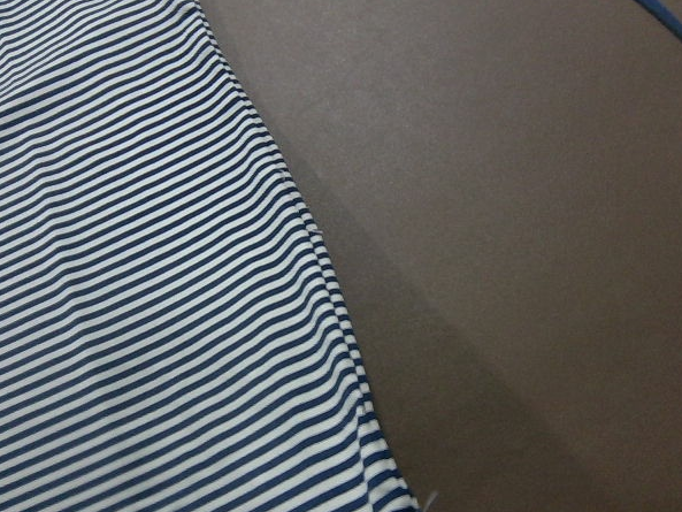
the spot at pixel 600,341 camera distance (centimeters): 21
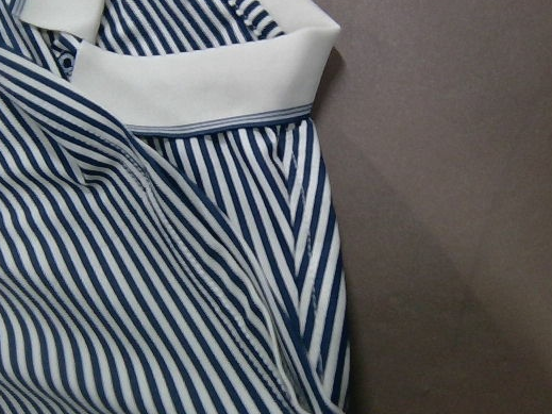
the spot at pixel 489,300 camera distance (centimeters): 19
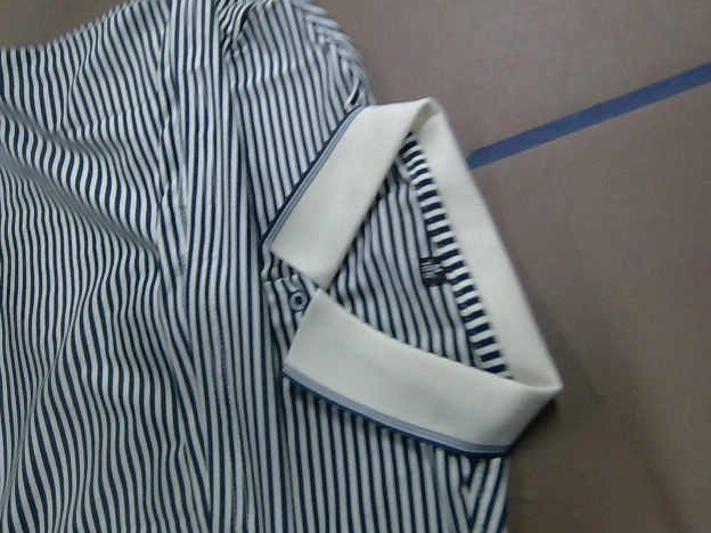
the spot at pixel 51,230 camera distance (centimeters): 35
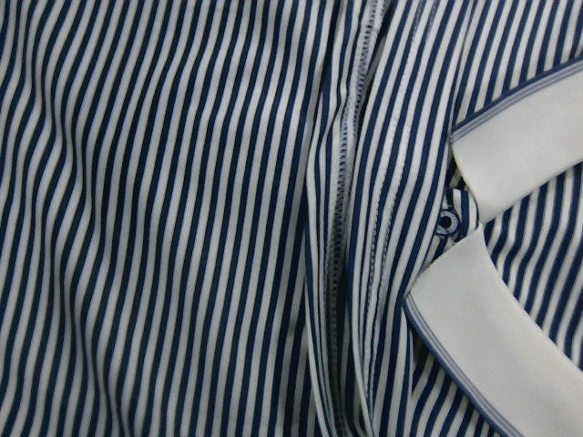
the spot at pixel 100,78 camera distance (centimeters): 18
